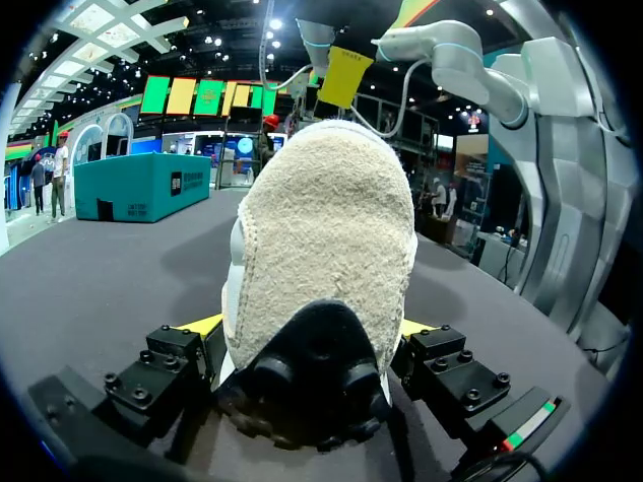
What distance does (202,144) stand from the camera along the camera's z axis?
4.368m

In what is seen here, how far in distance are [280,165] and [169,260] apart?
22.2cm

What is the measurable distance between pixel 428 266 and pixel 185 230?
15.88 inches

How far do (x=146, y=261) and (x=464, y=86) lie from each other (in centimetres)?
64.3

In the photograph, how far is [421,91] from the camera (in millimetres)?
3915

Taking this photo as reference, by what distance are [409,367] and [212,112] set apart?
5958 mm

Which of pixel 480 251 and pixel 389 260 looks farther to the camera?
pixel 480 251

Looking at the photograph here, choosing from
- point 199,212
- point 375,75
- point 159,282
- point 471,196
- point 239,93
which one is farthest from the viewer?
point 375,75

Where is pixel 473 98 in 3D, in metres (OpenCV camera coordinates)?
(0.355, -0.327, 0.318)

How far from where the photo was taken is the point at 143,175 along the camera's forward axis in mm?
293

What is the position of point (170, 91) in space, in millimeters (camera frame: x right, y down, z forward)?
(-3955, -3962, 3552)

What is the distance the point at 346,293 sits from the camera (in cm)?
6.7

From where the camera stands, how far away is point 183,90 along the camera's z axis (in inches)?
145.82

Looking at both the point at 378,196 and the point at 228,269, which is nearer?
the point at 378,196

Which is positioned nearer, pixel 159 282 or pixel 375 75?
pixel 159 282

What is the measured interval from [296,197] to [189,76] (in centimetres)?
658.1

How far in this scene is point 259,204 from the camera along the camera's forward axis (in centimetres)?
7.2

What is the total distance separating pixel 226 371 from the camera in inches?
2.75

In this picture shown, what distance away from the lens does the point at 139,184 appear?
0.971 ft

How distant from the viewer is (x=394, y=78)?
396.3 cm

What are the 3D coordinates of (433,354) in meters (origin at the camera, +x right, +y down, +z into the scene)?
(0.044, 0.044, 0.067)

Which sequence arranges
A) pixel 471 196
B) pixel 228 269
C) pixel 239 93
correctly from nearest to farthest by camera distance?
pixel 228 269, pixel 471 196, pixel 239 93

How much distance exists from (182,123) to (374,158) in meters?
6.212
